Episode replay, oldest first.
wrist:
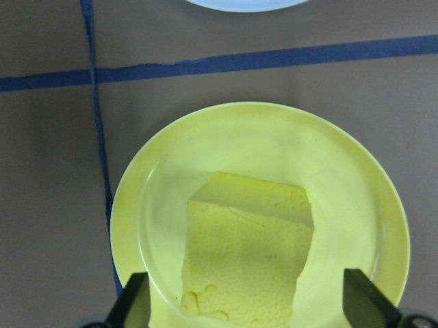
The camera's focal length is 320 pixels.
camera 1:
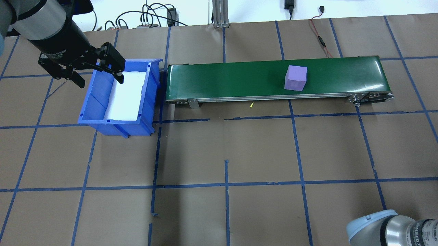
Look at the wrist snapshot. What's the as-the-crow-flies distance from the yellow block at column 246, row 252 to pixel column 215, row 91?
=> They're about 10.5 cm apart.
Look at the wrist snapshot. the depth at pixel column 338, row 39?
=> Its depth is about 19.1 cm.
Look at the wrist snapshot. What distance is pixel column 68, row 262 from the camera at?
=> Close to 25.8 cm.
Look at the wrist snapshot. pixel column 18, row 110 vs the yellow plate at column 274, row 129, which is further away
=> Pixel column 18, row 110 lies farther out.
